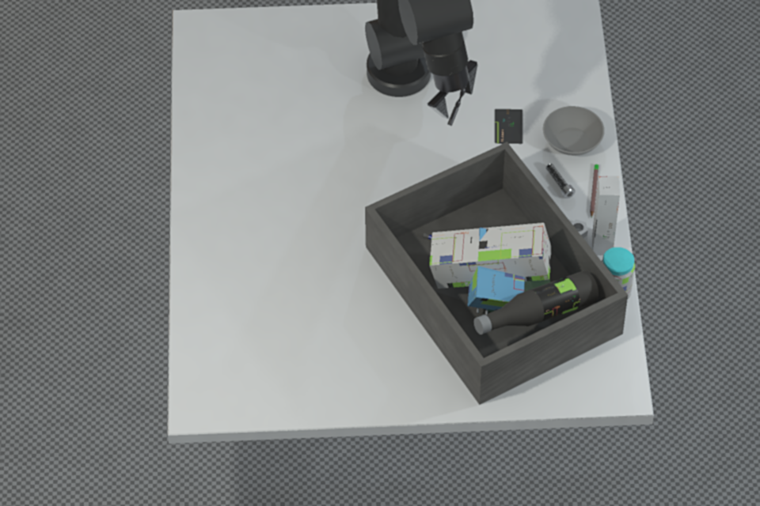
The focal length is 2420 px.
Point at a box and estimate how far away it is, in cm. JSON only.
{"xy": [606, 213], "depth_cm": 431.5}
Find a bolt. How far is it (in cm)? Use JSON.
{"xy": [560, 182], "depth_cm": 449.5}
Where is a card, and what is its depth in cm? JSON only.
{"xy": [508, 126], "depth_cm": 459.9}
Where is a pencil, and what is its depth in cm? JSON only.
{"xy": [594, 190], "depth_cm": 449.5}
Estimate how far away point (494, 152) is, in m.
4.406
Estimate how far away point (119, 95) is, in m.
5.749
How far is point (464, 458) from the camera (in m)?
5.137
